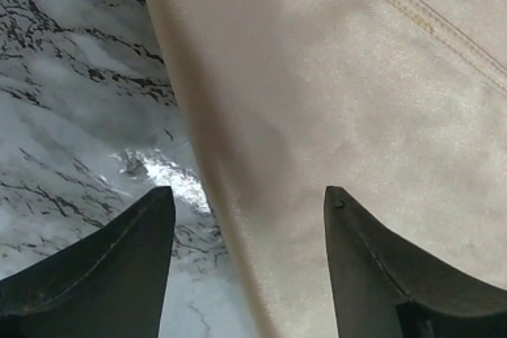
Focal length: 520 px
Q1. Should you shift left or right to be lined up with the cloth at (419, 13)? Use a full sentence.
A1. Compared with the jaws, the cloth is off to the right.

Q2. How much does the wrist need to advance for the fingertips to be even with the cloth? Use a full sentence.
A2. Only counting the approach direction, the cloth is forward of the fingertip plane by 0.061 meters.

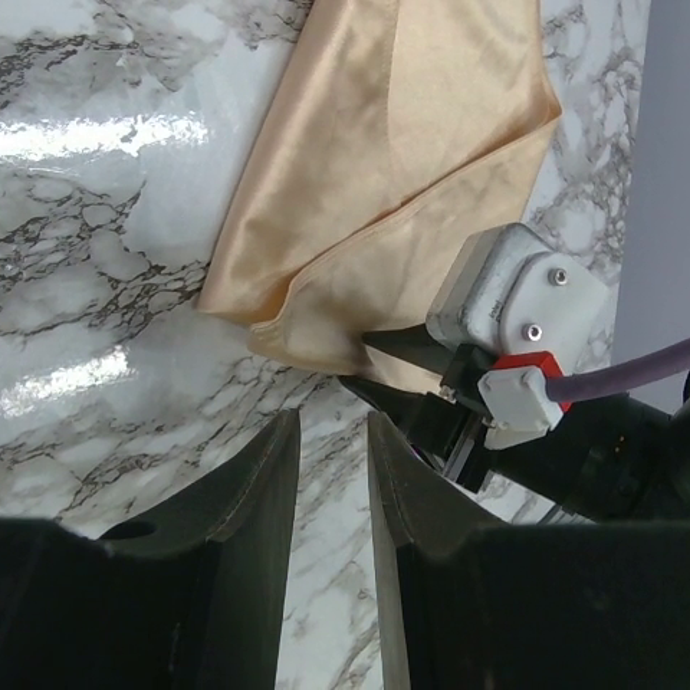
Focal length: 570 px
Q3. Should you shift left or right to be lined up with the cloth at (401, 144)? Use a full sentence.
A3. Compared with the jaws, the cloth is off to the right.

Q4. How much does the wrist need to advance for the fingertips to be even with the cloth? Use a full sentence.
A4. Only counting the approach direction, the cloth is forward of the fingertip plane by 0.223 meters.

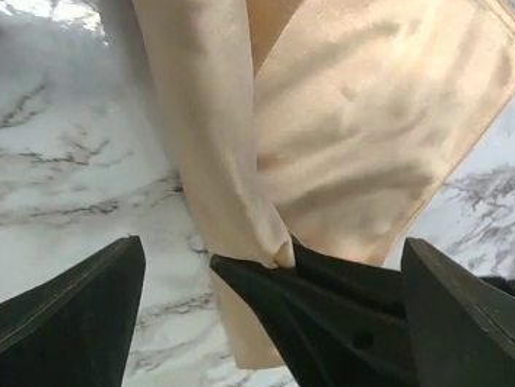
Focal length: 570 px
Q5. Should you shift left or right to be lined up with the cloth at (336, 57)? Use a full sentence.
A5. Compared with the jaws, the cloth is off to the right.

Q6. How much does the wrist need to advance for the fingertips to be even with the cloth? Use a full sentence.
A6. Only counting the approach direction, the cloth is forward of the fingertip plane by 0.096 meters.

